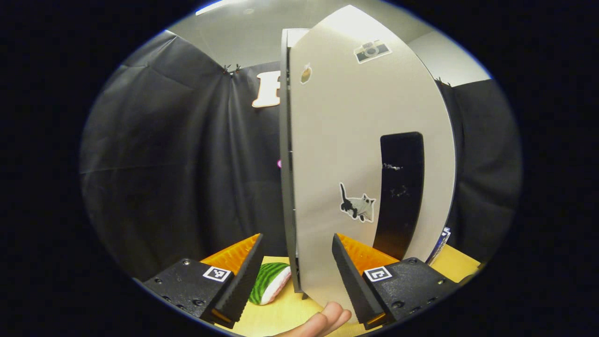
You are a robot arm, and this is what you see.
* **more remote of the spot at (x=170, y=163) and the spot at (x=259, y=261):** spot at (x=170, y=163)
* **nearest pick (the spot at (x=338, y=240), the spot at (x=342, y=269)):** spot at (x=342, y=269)
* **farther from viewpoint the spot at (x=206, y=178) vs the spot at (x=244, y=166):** spot at (x=244, y=166)
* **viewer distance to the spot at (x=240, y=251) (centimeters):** 9.7
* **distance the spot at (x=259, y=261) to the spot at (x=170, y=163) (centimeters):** 42.4
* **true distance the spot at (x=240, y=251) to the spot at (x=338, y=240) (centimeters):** 8.3
